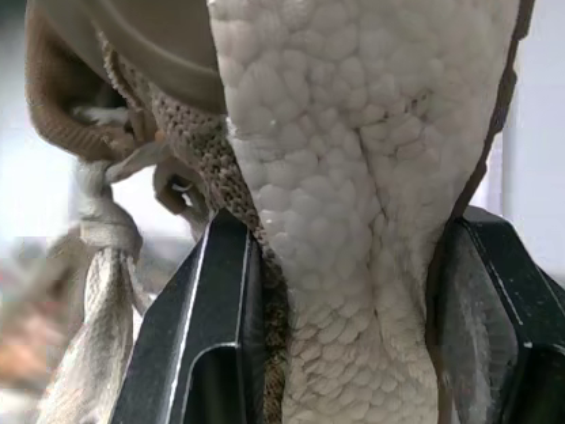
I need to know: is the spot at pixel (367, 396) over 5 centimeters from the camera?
yes
